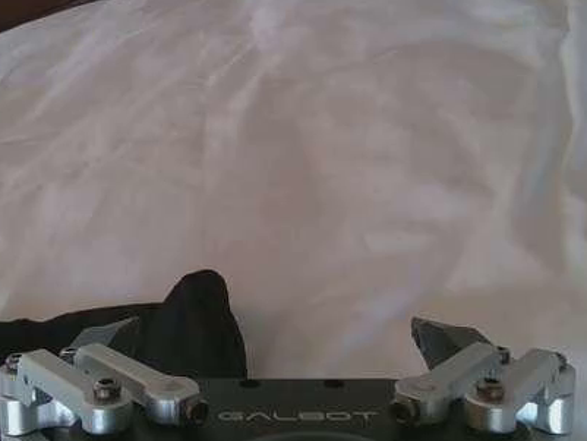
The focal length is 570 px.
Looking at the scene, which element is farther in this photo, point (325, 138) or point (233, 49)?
point (233, 49)

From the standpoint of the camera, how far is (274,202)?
0.36 m

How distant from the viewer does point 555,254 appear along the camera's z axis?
0.27 metres

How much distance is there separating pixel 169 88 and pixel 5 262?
266 mm

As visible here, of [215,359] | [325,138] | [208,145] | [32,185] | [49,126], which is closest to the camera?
[215,359]

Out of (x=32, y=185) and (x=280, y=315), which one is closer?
(x=280, y=315)

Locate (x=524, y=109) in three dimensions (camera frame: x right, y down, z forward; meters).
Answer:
(0.145, -0.070, 0.369)

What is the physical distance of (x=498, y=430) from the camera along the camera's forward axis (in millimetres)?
125

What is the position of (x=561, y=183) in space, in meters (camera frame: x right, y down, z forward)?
(0.137, -0.019, 0.303)

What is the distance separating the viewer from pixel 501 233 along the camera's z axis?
11.37 inches

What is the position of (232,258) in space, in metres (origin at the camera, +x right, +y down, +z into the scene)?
(-0.036, 0.022, 0.330)

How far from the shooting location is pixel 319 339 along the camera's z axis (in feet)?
0.88

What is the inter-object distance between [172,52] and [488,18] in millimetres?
383

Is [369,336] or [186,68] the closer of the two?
[369,336]

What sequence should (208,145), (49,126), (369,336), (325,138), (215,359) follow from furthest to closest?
(49,126) > (208,145) > (325,138) > (369,336) > (215,359)

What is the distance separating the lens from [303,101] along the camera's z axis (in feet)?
1.50

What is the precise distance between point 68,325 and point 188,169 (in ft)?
0.50

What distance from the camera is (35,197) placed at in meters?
0.46

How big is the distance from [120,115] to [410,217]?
1.157 feet

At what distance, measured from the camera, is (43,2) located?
101.67 inches

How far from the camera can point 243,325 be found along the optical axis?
28.8 cm

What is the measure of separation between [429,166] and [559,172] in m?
0.07

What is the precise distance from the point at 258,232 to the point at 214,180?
7.3cm
